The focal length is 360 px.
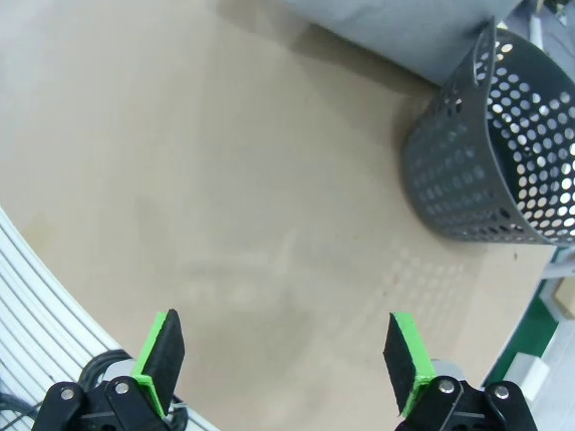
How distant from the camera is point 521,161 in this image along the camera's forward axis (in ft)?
1.52

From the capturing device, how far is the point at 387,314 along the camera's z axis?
1.446 feet

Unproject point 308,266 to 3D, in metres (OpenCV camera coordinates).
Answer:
(0.025, 0.061, 0.432)

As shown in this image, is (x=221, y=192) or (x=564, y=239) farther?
(x=221, y=192)

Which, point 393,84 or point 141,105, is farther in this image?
point 393,84

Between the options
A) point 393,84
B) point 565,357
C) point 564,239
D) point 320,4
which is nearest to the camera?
point 564,239

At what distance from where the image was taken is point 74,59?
0.42 m

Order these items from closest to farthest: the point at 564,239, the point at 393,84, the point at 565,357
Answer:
the point at 564,239 < the point at 393,84 < the point at 565,357

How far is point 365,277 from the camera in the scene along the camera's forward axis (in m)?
0.44

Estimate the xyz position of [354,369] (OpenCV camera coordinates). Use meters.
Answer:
(0.084, 0.192, 0.421)

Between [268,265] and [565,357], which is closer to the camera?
[268,265]

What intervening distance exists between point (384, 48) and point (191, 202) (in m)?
0.31

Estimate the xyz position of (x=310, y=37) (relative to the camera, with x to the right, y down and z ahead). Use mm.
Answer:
(34, -263, 492)

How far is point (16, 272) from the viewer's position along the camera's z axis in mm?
472

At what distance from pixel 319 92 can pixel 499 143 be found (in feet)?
0.94

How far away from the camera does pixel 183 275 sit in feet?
1.32

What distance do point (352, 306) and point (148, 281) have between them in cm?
24.8

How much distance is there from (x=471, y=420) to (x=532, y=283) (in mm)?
550

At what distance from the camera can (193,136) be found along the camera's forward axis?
43.4cm

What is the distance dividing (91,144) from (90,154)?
0.53 inches

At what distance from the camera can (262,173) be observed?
1.448ft

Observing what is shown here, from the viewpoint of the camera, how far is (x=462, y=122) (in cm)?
30.1

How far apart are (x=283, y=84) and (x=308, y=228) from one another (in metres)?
0.20
